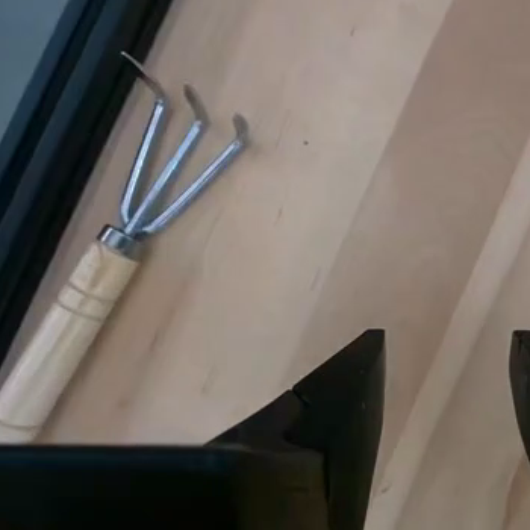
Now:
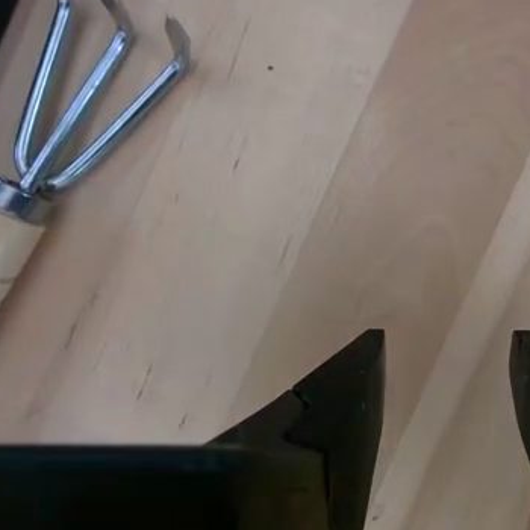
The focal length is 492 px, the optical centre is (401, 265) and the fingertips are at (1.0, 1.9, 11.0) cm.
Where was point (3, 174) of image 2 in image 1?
[114, 224]
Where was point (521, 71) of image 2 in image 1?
[493, 142]
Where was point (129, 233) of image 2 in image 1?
[199, 267]
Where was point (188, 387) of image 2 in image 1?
[240, 384]
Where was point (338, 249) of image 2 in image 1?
[356, 277]
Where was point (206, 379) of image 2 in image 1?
[254, 378]
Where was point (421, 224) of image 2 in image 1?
[420, 257]
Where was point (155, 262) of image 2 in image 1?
[217, 288]
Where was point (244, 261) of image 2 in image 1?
[284, 286]
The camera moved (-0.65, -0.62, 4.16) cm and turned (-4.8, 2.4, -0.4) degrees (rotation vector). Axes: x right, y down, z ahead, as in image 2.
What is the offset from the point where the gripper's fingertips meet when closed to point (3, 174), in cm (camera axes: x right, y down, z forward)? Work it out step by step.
In image 1: (114, 224)
Lens distortion: small
Without the rotation = (114, 224) rotated by (4.8, -2.4, 0.4) degrees = (83, 178)
Disparity in x = 83 − 3 = 80 px
Pixels from centre = 83 − 401 = -318 px
Depth = (focal length × move right − pixels from centre × move ahead) / disparity = (492 × (-0.65) − (-318) × 4.16) / 80 = (-319.8 − (-1322.88)) / 80 = 1003.08 / 80 = 12.5 cm
Right of the camera = (x − centre x) × depth / focal length = (3 − 401) × 12.5 / 492 = -10.1 cm
Down from the camera = (y − centre y) × depth / focal length = (174 − 265) × 12.5 / 492 = -2.3 cm
From the fingertips = (right, down, depth) − fingertips = (-10.1, -2.3, 12.5) − (1.0, 1.9, 11.0) = (-11.1, -4.2, 1.5) cm
Would the fingertips close on that exact spot? no
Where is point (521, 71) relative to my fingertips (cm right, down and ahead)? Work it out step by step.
In image 1: (493, 142)
Lens distortion: small
Without the rotation = (493, 142) rotated by (4.8, -2.4, 0.4) degrees = (475, 99)
Disparity in x = 475 − 521 = -46 px
Pixels from centre = 475 − 401 = 74 px
Depth = (focal length × move right − pixels from centre × move ahead) / disparity = (492 × (-0.65) − 74 × 4.16) / (-46) = (-319.8 − 307.84) / (-46) = -627.64 / (-46) = 13.6 cm
Right of the camera = (x − centre x) × depth / focal length = (521 − 401) × 13.6 / 492 = 3.3 cm
Down from the camera = (y − centre y) × depth / focal length = (71 − 265) × 13.6 / 492 = -5.4 cm
From the fingertips = (right, down, depth) − fingertips = (3.3, -5.4, 13.6) − (1.0, 1.9, 11.0) = (2.3, -7.3, 2.6) cm
Would the fingertips close on that exact spot? no
